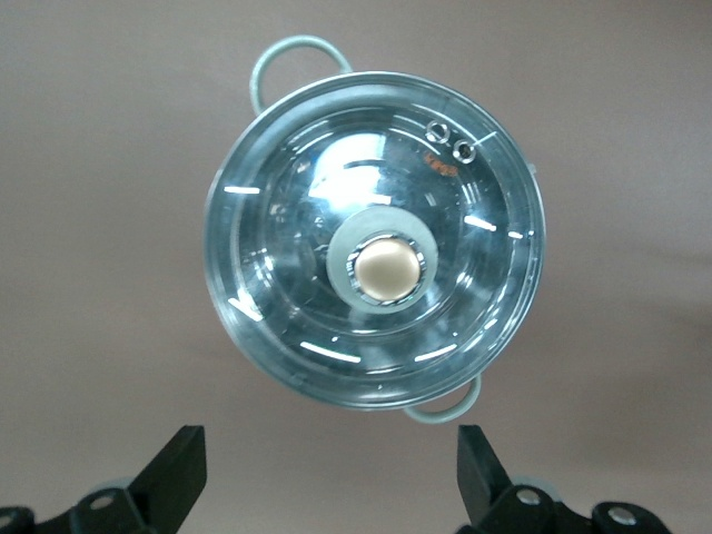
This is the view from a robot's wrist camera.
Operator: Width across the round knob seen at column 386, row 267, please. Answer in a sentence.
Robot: To grasp the round knob seen at column 386, row 267, the gripper must open about 3.7 cm.
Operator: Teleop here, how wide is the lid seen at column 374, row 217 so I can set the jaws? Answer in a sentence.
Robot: The lid seen at column 374, row 217 is roughly 23.9 cm across.
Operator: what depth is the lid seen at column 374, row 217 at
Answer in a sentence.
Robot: From where the picture was taken, the lid seen at column 374, row 217 is about 26.5 cm away.
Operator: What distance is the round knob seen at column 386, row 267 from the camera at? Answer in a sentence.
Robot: The round knob seen at column 386, row 267 sits 24.8 cm from the camera.
